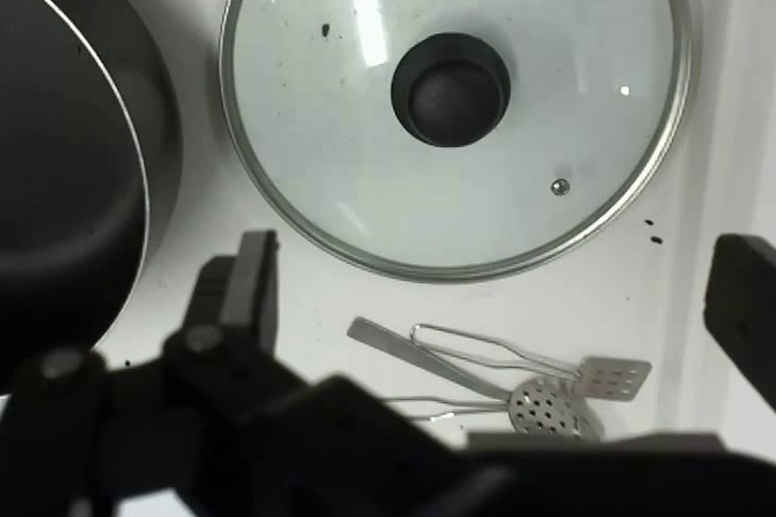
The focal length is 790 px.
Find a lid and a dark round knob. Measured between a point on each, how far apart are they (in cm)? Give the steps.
Lid: at (456, 37), depth ≈ 40.2 cm
Dark round knob: at (452, 82), depth ≈ 38.0 cm
Difference across the image ≈ 2.6 cm
Depth difference = 40.2 - 38.0 = 2.2 cm
Distance = sqrt(difference across the image^2 + depth difference^2) = sqrt(2.6^2 + 2.2^2) = 3.4 cm
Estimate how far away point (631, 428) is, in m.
0.486
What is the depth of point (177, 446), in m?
0.113
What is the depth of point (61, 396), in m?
0.101
